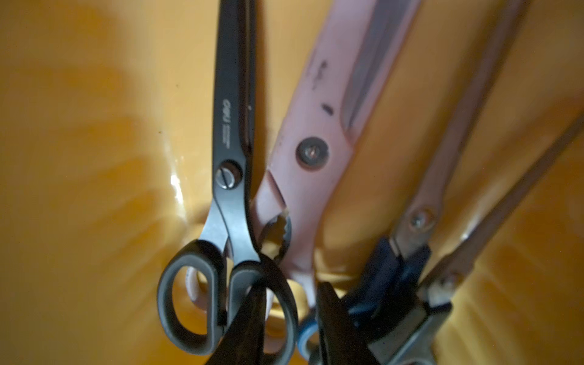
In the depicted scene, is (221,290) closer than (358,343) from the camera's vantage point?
No

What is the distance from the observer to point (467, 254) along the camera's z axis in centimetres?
7.6

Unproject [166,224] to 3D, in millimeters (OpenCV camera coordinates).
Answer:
(-58, 20, 97)

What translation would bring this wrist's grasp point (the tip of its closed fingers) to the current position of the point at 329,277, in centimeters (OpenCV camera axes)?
(2.0, -0.5, 0.9)

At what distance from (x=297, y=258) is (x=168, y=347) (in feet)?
0.279

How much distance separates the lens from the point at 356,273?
10.1cm

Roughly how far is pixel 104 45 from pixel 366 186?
0.100 meters

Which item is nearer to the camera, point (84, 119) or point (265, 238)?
point (84, 119)

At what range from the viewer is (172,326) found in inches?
4.00

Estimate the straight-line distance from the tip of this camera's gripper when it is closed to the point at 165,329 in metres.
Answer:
0.065

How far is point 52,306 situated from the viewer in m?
0.062

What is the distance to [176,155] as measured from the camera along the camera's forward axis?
3.48 inches

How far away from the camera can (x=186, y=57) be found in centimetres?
7.2

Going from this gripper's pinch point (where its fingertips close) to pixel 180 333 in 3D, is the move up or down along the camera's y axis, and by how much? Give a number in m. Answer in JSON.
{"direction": "down", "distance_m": 0.022}

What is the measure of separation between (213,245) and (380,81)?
8.6 cm

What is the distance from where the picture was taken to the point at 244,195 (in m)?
0.077

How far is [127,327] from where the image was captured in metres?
0.087

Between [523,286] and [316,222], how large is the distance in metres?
0.072

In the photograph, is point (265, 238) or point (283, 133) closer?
point (283, 133)

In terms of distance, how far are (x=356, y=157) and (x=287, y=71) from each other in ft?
0.125

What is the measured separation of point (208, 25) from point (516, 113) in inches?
3.96

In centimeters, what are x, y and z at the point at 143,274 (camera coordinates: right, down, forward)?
(-6.5, 3.9, 9.1)

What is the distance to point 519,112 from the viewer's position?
6.3 cm

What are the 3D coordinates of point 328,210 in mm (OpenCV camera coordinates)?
(17, 12, 89)

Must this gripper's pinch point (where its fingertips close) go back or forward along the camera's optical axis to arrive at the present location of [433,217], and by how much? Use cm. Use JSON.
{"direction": "back", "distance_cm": 1.9}
